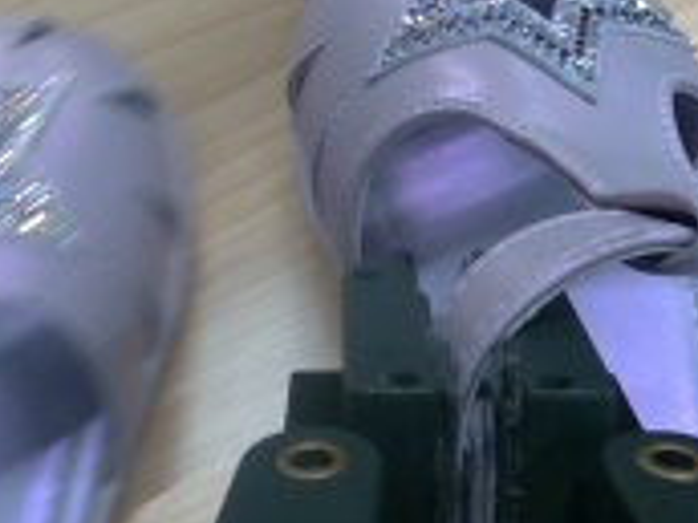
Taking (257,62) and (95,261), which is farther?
(257,62)

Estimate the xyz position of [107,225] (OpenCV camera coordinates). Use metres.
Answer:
(-0.038, -0.005, 0.141)

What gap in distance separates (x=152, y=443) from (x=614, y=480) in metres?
0.113

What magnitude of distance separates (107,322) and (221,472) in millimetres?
42

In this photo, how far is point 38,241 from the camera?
0.133 m

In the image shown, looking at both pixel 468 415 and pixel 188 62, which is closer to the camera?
pixel 468 415

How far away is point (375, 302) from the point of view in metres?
0.101

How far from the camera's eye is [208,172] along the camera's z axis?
0.627 ft

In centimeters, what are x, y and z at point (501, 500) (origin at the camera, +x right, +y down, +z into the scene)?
(1.5, 2.4, 8.5)

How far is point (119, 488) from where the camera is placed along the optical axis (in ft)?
0.514

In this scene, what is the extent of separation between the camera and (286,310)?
0.582ft

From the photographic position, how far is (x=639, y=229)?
0.095 m

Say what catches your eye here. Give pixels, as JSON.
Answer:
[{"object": "lilac star-trimmed sandal", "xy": [582, 237]}]

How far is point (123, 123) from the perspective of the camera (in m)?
0.155

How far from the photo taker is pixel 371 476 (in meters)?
0.073

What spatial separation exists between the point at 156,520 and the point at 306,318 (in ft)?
0.158

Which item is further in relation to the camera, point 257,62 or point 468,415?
point 257,62

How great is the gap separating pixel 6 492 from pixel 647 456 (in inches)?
4.39
